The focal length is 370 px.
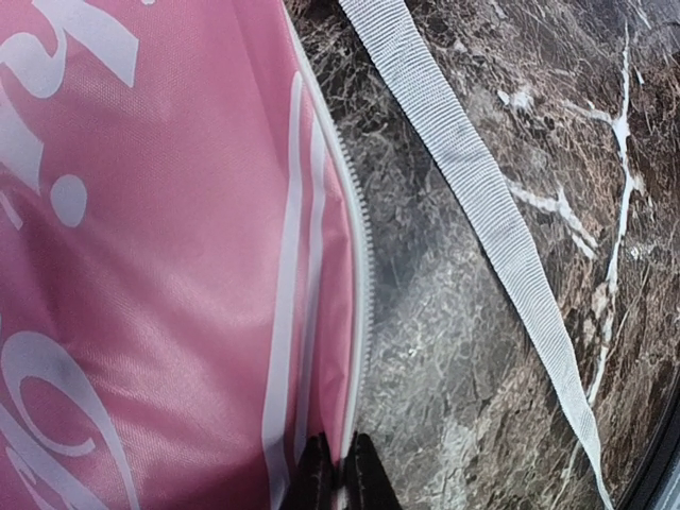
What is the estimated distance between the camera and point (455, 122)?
11.0 cm

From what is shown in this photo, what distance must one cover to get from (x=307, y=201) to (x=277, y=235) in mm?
12

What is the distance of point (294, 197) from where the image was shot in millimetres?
98

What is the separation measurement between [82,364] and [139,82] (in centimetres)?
9.1

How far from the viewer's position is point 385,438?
99mm

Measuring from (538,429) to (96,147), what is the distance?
17.9 centimetres

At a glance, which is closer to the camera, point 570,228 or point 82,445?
point 82,445

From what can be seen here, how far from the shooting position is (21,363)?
8.8 centimetres

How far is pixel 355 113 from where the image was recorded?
0.104 meters

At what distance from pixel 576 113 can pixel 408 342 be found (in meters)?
0.120

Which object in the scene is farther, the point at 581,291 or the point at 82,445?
the point at 581,291

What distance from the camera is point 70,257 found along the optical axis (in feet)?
0.304

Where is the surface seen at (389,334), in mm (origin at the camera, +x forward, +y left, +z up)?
(101, -17, -22)

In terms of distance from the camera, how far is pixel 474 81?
0.113m

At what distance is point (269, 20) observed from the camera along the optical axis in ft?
0.321

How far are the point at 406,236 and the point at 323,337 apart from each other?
0.037 metres

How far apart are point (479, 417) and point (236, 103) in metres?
0.124

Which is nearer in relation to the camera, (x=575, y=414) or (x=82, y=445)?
(x=82, y=445)

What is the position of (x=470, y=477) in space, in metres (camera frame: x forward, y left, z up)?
(0.103, -0.048, -0.076)

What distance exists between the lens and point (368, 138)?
0.104 meters

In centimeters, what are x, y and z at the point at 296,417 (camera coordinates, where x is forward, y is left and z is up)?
(9.9, 1.0, -4.7)
